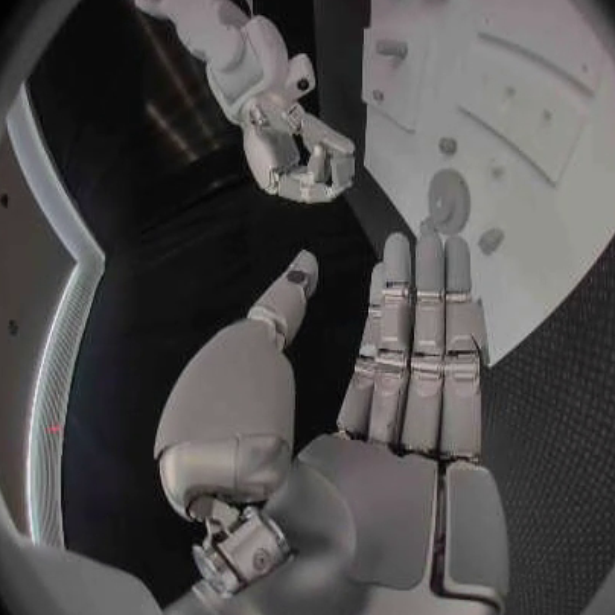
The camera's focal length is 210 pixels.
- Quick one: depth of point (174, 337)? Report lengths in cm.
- 81 centimetres.
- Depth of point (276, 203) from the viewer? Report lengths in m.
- 1.12 metres.
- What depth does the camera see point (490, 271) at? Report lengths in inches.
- 6 inches.
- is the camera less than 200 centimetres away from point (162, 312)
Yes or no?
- Yes.
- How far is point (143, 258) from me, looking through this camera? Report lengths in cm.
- 112 centimetres.
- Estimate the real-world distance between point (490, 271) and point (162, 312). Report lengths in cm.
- 116 centimetres.
